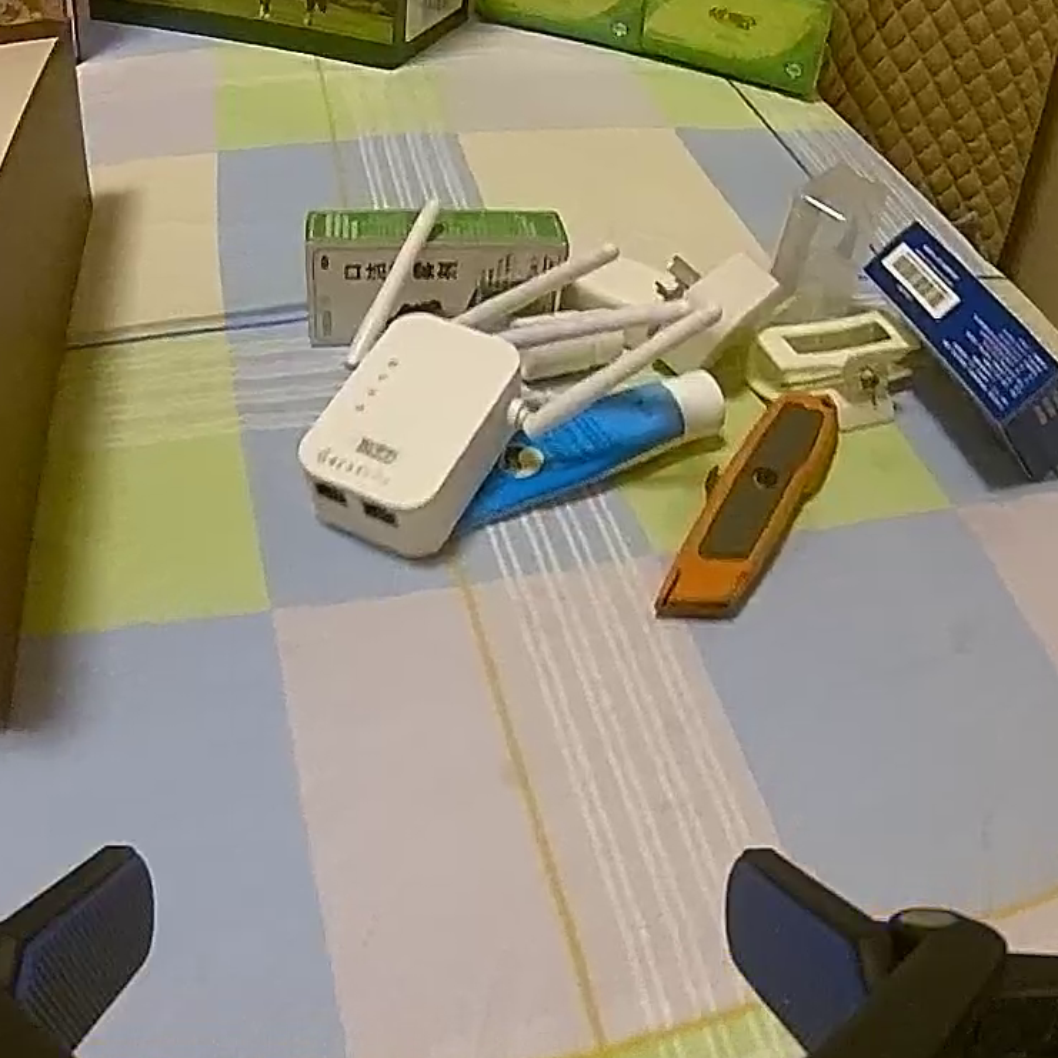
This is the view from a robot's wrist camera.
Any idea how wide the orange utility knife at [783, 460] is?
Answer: about 0.036 metres
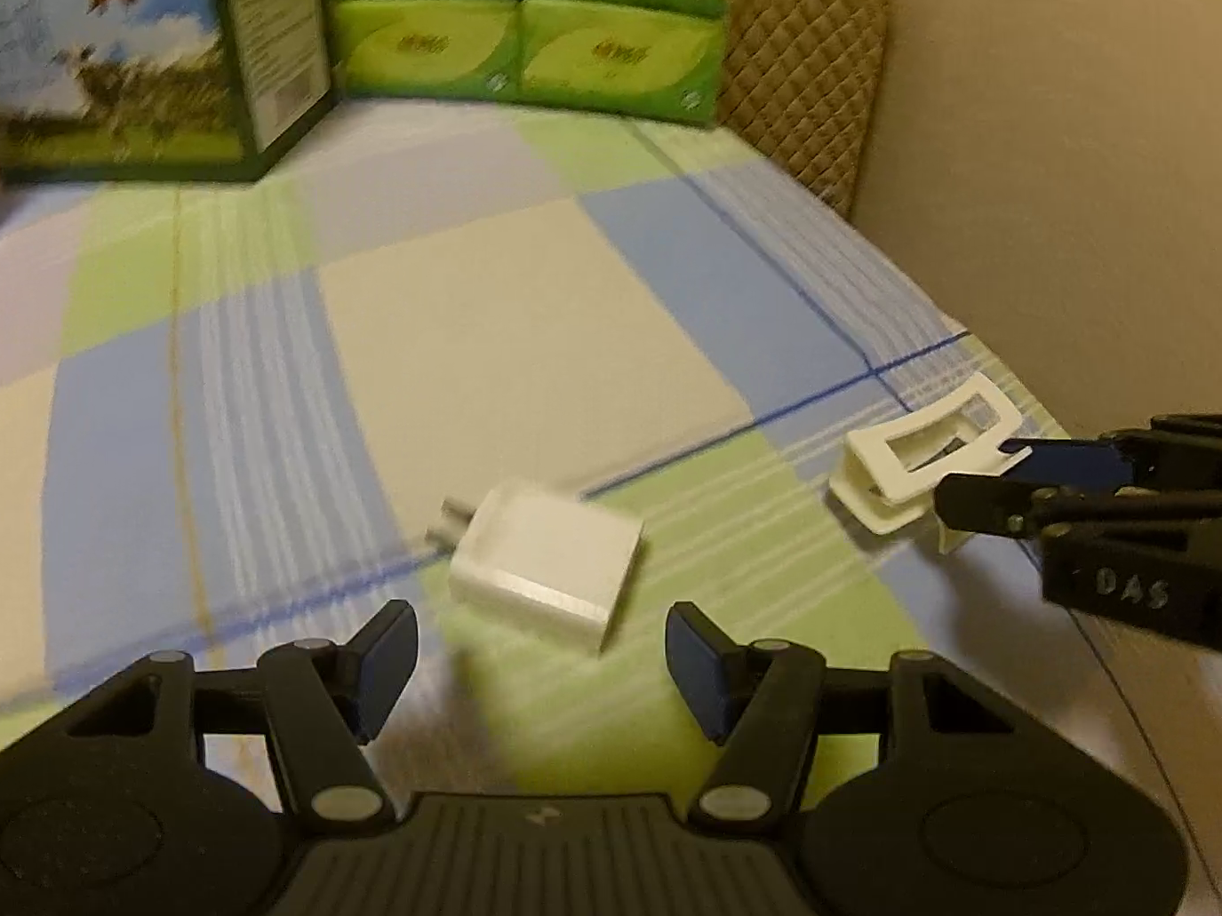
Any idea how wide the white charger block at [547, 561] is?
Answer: about 0.050 metres
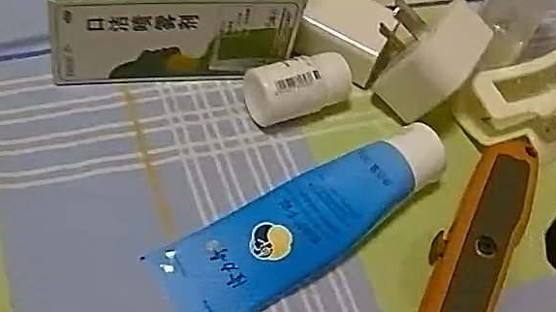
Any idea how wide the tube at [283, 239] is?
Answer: about 0.041 metres
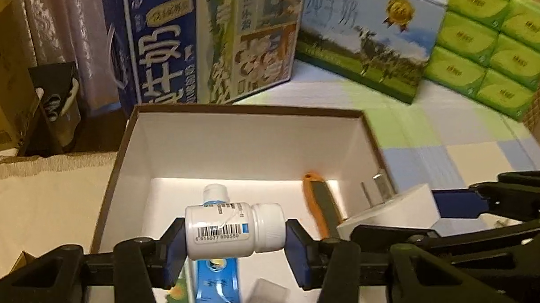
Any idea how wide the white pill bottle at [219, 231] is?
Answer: about 0.025 metres
